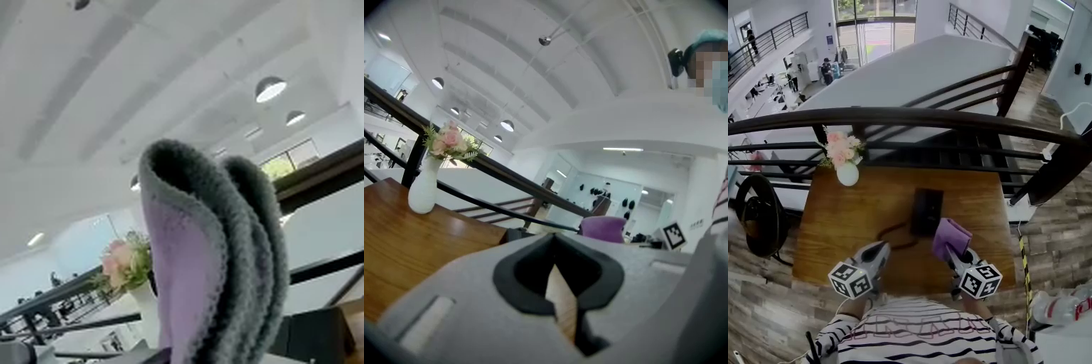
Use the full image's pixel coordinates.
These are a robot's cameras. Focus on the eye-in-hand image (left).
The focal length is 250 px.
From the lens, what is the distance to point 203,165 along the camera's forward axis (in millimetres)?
84

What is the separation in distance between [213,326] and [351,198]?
2.10 metres

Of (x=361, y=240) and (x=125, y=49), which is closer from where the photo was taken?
(x=361, y=240)

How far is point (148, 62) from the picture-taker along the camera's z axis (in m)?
4.31

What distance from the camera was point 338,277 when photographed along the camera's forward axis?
157.9 centimetres

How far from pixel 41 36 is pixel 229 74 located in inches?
134.69

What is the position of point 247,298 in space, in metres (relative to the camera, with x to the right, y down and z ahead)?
(0.019, 0.034, 0.068)

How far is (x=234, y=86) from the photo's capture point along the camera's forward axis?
17.801 ft

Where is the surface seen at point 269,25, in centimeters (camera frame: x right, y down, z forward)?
(148.0, -280.7, 414.5)

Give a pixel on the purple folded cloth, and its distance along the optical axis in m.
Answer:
[203, 307], 0.071 m

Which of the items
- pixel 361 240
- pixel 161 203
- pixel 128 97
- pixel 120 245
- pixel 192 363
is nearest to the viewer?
pixel 192 363

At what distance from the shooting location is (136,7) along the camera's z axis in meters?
3.30

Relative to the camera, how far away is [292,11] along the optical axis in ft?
12.70

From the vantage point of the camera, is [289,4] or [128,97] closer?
[289,4]

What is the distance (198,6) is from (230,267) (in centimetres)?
440.3

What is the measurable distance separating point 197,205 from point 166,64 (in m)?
4.87

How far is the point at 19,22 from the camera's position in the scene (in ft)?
8.98

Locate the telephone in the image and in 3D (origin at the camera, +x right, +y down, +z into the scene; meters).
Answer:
[316, 338], at (0.204, 0.231, 0.307)

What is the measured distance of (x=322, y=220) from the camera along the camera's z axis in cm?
182.7
